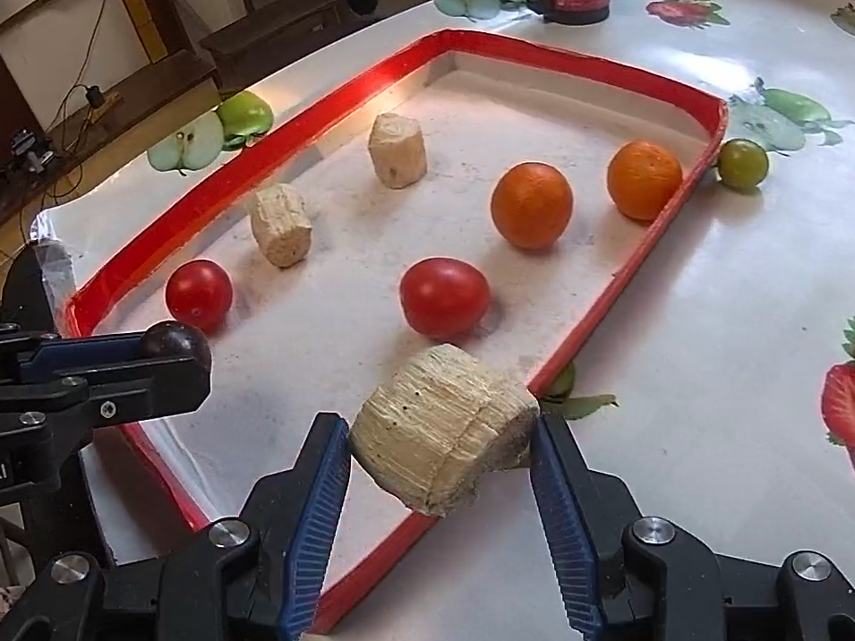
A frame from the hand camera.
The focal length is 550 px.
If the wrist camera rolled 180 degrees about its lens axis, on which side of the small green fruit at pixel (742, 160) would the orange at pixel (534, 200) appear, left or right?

Right

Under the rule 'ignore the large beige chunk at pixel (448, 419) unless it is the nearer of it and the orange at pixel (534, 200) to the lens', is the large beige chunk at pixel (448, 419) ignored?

No

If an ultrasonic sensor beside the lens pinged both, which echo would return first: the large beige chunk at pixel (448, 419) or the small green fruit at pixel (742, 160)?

The large beige chunk

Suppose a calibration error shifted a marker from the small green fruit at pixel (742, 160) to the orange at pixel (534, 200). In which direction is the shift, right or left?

Left

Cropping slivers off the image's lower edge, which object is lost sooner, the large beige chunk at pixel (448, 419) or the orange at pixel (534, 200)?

The large beige chunk

